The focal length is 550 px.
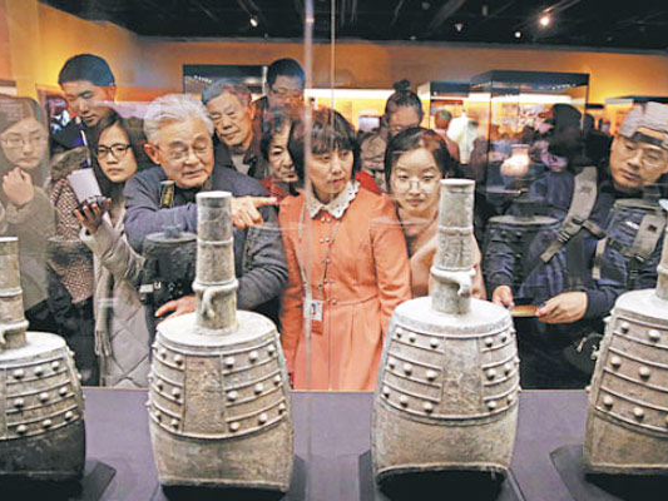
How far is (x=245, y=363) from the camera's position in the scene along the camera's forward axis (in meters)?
1.16

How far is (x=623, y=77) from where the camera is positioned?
5.25 feet

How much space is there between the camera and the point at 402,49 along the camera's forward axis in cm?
177

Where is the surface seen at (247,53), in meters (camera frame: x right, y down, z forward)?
(-0.28, -0.64, 1.77)

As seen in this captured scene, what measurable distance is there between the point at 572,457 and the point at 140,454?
1.13m

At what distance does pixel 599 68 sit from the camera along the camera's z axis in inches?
64.2

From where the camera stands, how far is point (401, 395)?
1204mm

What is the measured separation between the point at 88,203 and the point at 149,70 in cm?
51

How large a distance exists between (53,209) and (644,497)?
1.97 meters

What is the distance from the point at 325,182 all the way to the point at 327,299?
1.40 ft

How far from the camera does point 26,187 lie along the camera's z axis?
1.95 m

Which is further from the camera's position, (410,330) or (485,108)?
(485,108)

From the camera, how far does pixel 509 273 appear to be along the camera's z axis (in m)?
1.93

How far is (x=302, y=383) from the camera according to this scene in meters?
2.02

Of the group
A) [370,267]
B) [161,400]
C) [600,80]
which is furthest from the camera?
[370,267]

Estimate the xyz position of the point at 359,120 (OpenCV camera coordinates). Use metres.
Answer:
(0.08, -0.43, 1.83)

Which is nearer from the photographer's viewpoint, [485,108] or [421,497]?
[421,497]

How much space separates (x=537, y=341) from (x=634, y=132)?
2.64 ft

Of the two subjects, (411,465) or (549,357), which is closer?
(411,465)

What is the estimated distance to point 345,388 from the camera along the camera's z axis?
204 cm

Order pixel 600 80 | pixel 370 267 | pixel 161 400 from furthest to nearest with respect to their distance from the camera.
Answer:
1. pixel 370 267
2. pixel 600 80
3. pixel 161 400

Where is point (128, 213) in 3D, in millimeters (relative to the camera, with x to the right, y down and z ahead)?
(-704, -127, 1883)

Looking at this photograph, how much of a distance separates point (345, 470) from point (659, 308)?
0.84 meters
